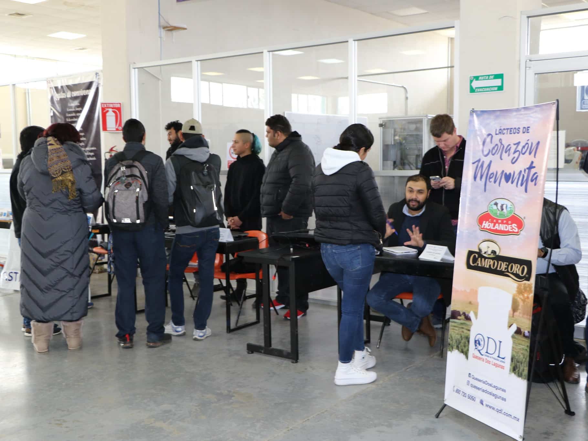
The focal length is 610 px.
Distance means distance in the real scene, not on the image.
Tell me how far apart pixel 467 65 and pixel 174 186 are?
2.28 m

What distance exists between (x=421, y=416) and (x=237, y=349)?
59.8 inches

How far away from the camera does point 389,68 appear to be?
8686 mm

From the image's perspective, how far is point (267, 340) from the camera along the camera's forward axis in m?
3.94

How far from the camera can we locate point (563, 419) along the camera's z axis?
2.91 metres

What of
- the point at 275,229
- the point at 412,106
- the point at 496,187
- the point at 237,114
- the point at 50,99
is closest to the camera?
the point at 496,187

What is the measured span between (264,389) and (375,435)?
795mm

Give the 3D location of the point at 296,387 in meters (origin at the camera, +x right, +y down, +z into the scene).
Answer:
(0.01, 0.92, 3.38)

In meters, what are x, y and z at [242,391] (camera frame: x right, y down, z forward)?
(-0.28, 0.93, 3.32)

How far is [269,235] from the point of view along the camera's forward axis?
196 inches

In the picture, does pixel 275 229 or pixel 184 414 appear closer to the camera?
pixel 184 414

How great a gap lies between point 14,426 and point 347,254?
183 centimetres

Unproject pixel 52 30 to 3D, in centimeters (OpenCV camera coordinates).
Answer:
(-473, -373, 1207)

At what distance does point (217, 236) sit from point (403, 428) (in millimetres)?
1973

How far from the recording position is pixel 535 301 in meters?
3.25

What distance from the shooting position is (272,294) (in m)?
5.63

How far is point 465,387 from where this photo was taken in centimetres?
281

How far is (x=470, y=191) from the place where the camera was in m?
2.78

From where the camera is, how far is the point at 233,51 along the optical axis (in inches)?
223

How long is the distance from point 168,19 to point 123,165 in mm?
3468

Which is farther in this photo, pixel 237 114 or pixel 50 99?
pixel 50 99

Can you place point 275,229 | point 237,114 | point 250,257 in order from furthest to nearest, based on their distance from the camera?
point 237,114 → point 275,229 → point 250,257

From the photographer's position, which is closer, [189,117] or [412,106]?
[189,117]
